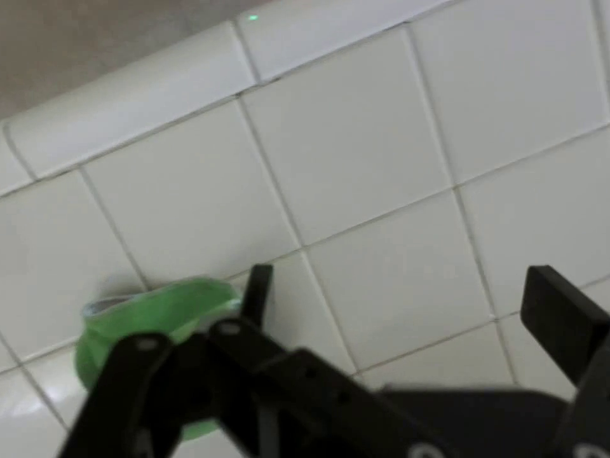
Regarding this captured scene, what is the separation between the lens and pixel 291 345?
1.141 ft

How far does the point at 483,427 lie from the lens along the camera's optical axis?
0.09 meters

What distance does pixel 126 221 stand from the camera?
0.31 m

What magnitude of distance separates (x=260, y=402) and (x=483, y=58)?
0.27 m

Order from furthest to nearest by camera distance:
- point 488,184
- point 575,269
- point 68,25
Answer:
point 68,25
point 575,269
point 488,184

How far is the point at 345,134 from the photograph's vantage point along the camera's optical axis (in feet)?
0.99

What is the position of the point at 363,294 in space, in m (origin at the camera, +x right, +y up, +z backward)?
(0.042, -0.048, -0.337)

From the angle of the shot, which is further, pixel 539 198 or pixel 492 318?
pixel 492 318

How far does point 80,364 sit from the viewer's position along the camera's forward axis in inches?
12.62

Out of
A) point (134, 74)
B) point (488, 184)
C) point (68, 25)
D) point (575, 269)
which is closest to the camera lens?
point (134, 74)

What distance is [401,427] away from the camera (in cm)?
7.4

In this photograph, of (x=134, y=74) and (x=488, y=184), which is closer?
(x=134, y=74)

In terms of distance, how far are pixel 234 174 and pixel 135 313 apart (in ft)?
0.38

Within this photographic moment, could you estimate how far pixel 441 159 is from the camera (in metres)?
0.31

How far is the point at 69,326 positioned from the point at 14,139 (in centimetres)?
13.3

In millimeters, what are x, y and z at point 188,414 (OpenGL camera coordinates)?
(-29, -45, -114)

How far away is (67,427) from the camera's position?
36.3cm

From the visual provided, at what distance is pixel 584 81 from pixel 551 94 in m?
0.02

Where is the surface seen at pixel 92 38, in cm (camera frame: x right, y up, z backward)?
(-51.8, 46.5, -114.9)

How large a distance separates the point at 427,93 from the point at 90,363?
0.930 ft

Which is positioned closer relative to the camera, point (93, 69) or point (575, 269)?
point (575, 269)

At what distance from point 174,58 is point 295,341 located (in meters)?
0.21

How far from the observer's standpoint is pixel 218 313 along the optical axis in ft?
1.05
